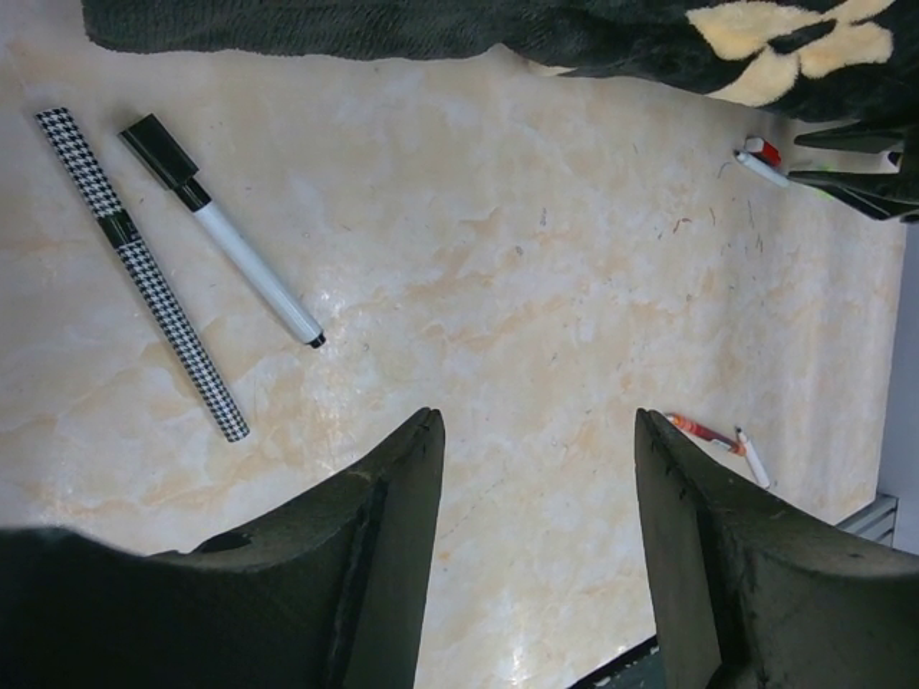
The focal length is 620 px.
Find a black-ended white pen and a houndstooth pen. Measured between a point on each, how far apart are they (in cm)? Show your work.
Black-ended white pen: pixel (229, 244), depth ≈ 23.5 cm
Houndstooth pen: pixel (142, 274), depth ≈ 22.1 cm
Difference across the image ≈ 2.8 cm
Depth difference = 23.5 − 22.1 = 1.4 cm
Total distance = √(difference across the image² + depth difference²) = √(2.8² + 1.4²) = 3.1 cm
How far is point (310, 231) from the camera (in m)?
0.263
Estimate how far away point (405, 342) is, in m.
0.302
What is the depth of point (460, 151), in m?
0.308
